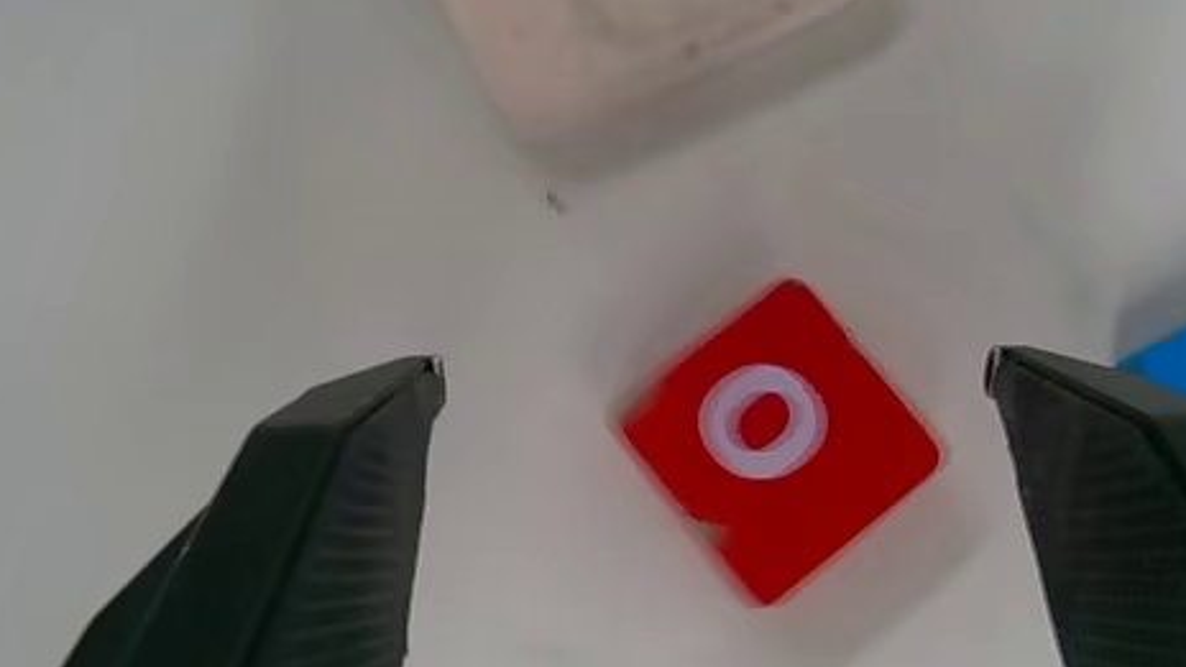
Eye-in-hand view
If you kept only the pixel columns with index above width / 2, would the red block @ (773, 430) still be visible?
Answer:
Yes
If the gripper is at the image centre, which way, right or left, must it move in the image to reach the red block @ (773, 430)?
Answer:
Right
